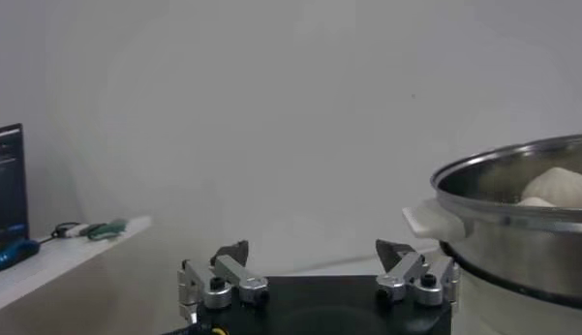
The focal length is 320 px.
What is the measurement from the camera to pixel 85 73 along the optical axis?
29.15 inches

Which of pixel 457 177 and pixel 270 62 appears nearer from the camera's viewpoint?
pixel 457 177

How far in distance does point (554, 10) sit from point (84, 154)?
103.9cm

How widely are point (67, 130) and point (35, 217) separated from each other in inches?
9.53

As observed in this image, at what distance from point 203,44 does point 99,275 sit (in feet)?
2.039

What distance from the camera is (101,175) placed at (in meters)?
0.765

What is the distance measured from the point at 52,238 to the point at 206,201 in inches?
12.00

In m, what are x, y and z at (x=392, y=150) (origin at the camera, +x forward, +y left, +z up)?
(0.673, -0.215, 0.035)

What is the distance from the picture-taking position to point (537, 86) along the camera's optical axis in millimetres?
621

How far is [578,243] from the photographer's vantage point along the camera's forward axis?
213mm

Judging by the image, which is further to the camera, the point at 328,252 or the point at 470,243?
the point at 328,252

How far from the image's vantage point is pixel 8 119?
2.547 feet

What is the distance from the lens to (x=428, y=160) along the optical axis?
0.667m

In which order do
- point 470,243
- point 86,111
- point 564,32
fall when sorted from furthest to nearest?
point 86,111, point 564,32, point 470,243

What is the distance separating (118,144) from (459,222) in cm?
73.0

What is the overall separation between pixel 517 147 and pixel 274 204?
0.465 meters

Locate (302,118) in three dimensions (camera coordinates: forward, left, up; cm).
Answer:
(68.8, -2.5, 10.4)

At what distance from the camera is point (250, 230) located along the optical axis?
28.98 inches

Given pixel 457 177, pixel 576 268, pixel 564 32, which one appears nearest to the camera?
pixel 576 268

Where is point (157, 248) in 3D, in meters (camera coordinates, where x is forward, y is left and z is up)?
(0.770, 0.323, -0.196)

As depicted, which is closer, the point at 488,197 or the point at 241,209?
the point at 488,197

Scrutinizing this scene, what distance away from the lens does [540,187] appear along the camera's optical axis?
370 millimetres

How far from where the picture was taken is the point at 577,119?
2.032 feet
